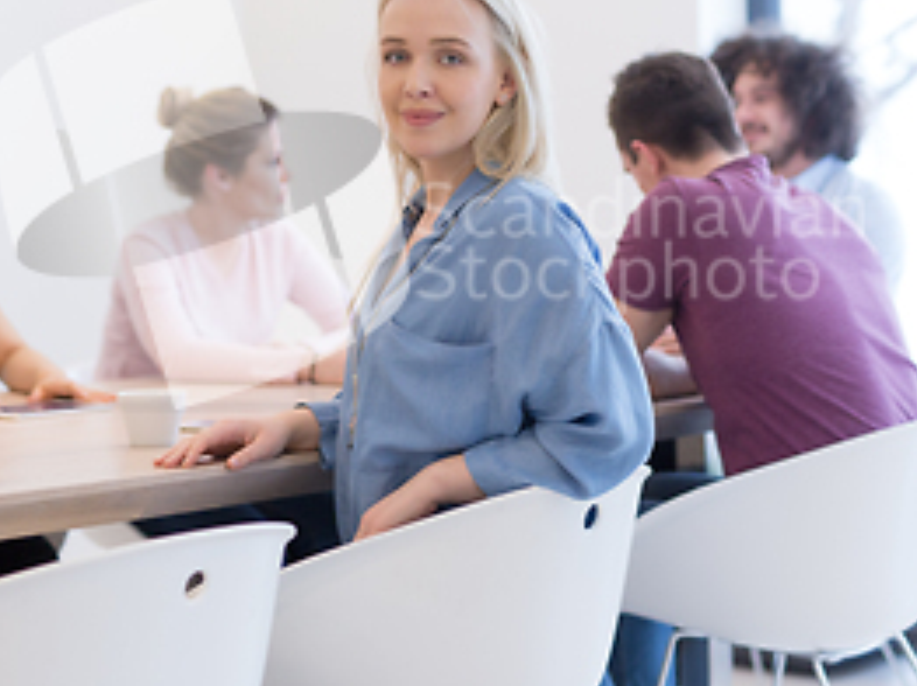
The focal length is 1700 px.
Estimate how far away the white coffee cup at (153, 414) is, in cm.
189.3
